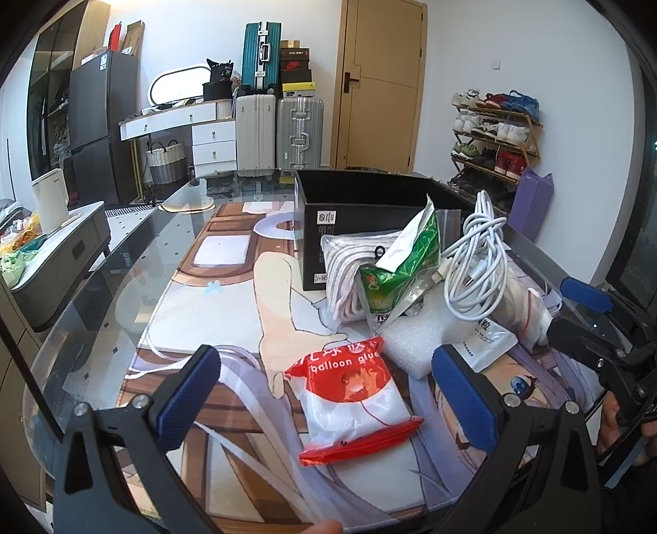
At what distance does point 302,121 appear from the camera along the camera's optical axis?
63.49 inches

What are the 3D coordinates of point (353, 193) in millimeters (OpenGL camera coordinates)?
(31, 94, -287)

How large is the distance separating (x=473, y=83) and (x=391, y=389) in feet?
7.79

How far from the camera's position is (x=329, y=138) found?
7.162 feet

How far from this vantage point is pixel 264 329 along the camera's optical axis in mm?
169

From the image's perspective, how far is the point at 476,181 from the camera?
151.0 cm

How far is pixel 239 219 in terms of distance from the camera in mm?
318

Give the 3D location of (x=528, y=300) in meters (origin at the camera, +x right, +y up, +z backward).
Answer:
(0.147, -0.020, -0.141)

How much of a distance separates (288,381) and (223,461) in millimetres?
62

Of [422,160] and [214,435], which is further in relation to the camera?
[422,160]

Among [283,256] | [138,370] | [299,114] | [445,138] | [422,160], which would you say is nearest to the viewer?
[138,370]

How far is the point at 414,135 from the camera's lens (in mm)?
2311

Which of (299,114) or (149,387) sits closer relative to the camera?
(149,387)

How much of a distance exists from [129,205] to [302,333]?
2.27 metres

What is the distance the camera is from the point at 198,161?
1.63m

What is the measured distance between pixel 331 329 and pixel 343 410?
0.08 m

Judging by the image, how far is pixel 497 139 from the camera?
44.39 inches

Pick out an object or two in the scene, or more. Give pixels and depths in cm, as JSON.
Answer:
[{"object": "green packet", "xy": [406, 262], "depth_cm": 14.1}, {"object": "bag", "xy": [350, 271], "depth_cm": 15.0}, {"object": "printed mat", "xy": [230, 295], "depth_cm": 19.6}, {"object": "open black box", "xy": [361, 214], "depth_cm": 18.1}]
